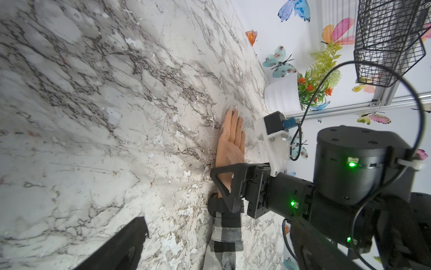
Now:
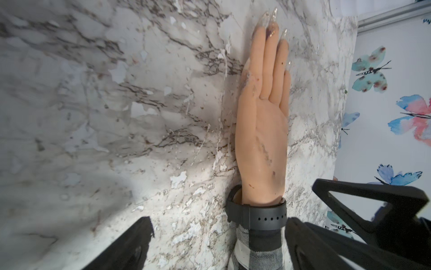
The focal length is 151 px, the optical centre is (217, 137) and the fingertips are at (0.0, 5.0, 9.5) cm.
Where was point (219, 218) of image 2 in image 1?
[203, 211]
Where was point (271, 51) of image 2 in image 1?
[234, 121]
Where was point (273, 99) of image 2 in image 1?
[236, 143]
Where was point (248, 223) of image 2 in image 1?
[221, 209]
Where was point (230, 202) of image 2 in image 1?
[211, 198]
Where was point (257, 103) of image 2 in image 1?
[227, 143]
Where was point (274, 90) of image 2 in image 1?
[236, 139]
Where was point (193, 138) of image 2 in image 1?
[196, 154]
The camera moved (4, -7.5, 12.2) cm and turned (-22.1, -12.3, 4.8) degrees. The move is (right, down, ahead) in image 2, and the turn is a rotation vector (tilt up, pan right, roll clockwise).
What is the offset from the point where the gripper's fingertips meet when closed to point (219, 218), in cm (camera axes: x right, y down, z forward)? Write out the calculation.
Same point in image 1: (203, 211)
Lens distortion: small
Corrected for the turn = (203, 211) rotated by (22.1, 12.3, -4.8) degrees = (239, 147)
Disparity in y = 147 - 218 = -71 px
Pixels from centre = 147 - 137 = 10 px
Depth = (focal length × move down - pixels from centre × move ahead) / disparity = (151 × (-7.5) - 10 × 12.2) / (-71) = (-1132.5 - 122) / (-71) = -1254.5 / (-71) = 17.7 cm
Right of the camera ≈ 0.3 cm
Down from the camera ≈ 8.8 cm
Offset = (right, down, depth) - fingertips = (0.3, 8.8, 17.7) - (0.0, 5.0, 9.5) = (0.3, 3.8, 8.2) cm
Would closing now pinch that exact spot? no
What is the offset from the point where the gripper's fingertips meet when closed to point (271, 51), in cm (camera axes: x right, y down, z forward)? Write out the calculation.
Same point in image 1: (234, 121)
Lens distortion: small
Corrected for the turn = (234, 121) rotated by (22.1, 12.3, -4.8) degrees = (269, 50)
Disparity in x = 269 - 271 = -2 px, too small to triangulate
Depth ≈ 16.6 cm
Right of the camera ≈ 6.0 cm
Down from the camera ≈ -8.8 cm
Offset = (right, down, depth) - fingertips = (6.0, -8.8, 16.6) - (0.0, 5.0, 9.5) = (6.0, -13.8, 7.1) cm
Would closing now pinch that exact spot? no
